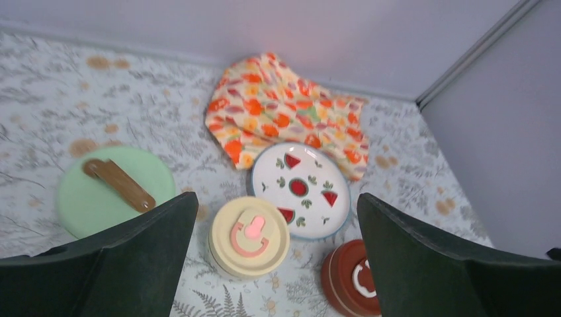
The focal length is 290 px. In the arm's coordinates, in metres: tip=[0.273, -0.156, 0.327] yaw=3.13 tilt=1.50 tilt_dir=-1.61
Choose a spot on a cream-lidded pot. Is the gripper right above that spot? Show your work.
Cream-lidded pot: pixel (248, 234)
Spot straight below the gripper: (197, 300)
Offset right in the picture ≈ 0.048 m
Offset up in the picture ≈ 0.079 m
Picture right, in the arm's axes = (cos(yaw), sin(yaw)) = (cos(3.13), sin(3.13)) = (-1.000, 0.012)
Picture up, in the arm's axes = (-sin(yaw), cos(yaw)) = (-0.012, -1.000)
Move = offset right × picture right + offset up × picture up = 0.048 × (-1.000, 0.012) + 0.079 × (-0.012, -1.000) = (-0.049, -0.078) m
Target = tip + move = (0.273, -0.156) + (-0.049, -0.078) = (0.224, -0.234) m
Length of the move = √((-0.049)² + (-0.078)²) = 0.092 m
Lined up (within 0.02 m)? 0.092 ≥ 0.02, so no
